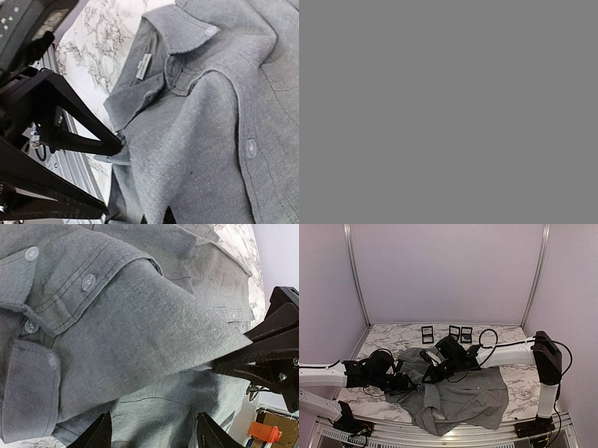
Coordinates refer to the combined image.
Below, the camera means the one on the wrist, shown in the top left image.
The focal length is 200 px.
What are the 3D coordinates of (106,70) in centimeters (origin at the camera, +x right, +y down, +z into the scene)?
(-6.4, -6.3, 30.0)

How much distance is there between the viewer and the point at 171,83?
0.199m

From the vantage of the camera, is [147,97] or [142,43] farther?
[142,43]

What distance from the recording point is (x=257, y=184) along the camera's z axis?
0.395 ft

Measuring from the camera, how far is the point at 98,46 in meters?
0.329

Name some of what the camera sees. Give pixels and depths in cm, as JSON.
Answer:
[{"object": "cloth", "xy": [203, 150], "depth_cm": 11.3}]

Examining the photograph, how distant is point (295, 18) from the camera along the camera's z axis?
12.1 cm

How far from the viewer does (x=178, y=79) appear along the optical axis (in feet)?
0.657

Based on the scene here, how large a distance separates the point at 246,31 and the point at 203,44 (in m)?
0.045

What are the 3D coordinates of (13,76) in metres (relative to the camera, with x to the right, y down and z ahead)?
(-0.098, -0.026, 0.124)

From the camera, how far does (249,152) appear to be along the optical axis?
0.127 metres

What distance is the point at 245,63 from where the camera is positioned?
0.423 feet

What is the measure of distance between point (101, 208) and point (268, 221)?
0.371 feet

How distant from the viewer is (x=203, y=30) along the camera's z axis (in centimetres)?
18.5

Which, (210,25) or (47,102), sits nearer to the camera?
(47,102)

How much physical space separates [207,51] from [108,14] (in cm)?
22.8

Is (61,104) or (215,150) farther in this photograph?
(61,104)

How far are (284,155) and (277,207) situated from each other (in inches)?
1.50
